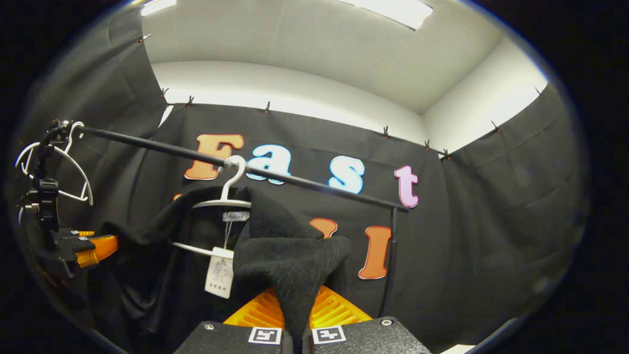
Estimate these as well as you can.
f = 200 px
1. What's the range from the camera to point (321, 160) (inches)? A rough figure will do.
around 41 in
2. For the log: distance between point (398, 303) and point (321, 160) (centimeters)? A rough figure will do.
around 101 cm
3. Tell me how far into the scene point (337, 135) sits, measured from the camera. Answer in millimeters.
around 1166 mm
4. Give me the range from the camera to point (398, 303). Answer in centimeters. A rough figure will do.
around 75 cm
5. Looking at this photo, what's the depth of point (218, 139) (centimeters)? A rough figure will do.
around 98 cm
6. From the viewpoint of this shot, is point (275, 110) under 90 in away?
yep
